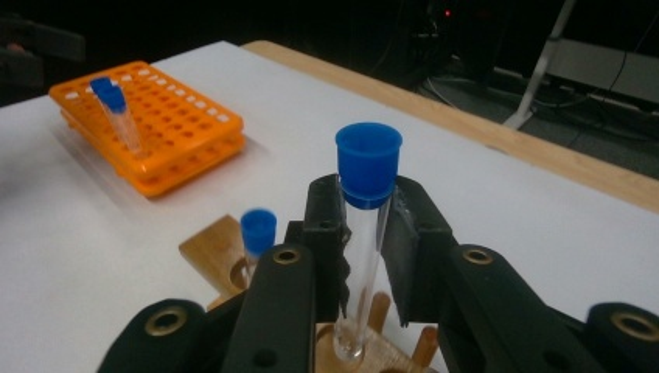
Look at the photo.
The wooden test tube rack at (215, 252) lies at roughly nineteen centimetres from the camera.
